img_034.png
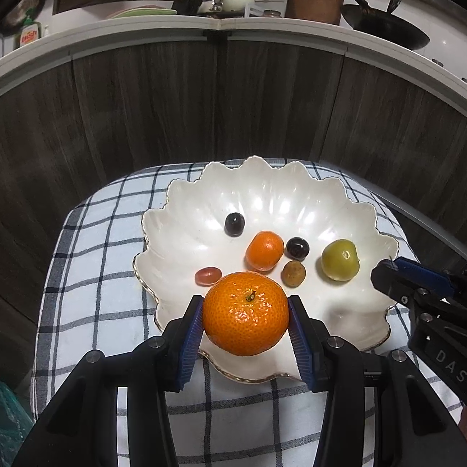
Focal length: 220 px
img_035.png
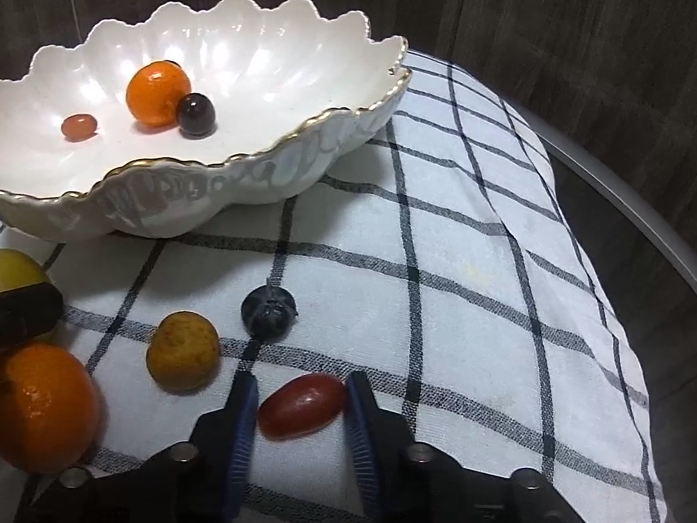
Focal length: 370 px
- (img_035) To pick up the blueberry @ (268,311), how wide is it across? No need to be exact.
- 21 mm
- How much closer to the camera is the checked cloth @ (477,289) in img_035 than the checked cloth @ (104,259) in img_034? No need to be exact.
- 95 mm
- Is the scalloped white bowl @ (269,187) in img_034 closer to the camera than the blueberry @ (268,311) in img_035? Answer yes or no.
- No
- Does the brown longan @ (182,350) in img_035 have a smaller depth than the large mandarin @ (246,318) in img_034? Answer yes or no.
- No
